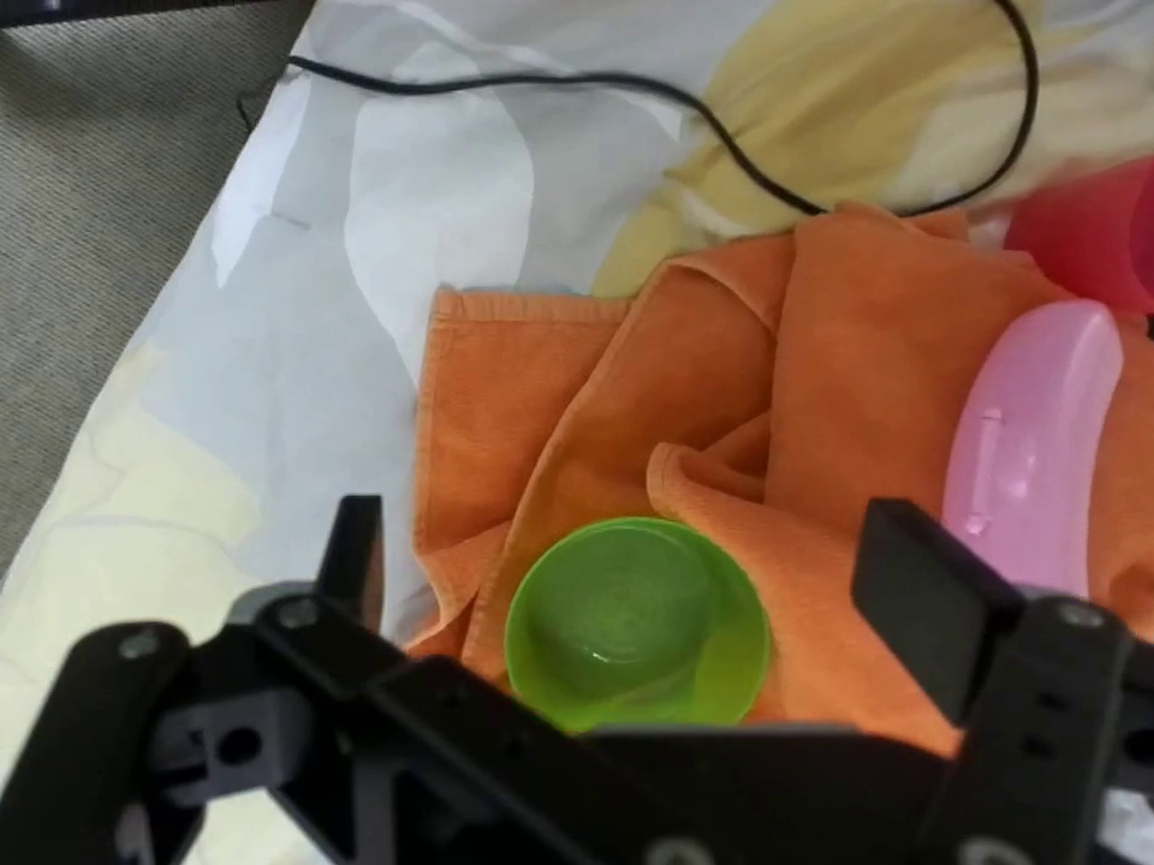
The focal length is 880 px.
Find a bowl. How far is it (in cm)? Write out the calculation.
Location: (626, 614)
Opposite edges: (505, 629), (766, 617)
Apparent size = √((766 − 505)² + (629 − 617)²) = 261 px
Actual size ≈ 11.9 cm
Depth = focal length × actual size / apparent size = 880 × 11.9 / 261 = 40.1 cm
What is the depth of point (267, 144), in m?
0.43
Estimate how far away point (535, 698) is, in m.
0.43
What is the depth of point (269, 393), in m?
0.42
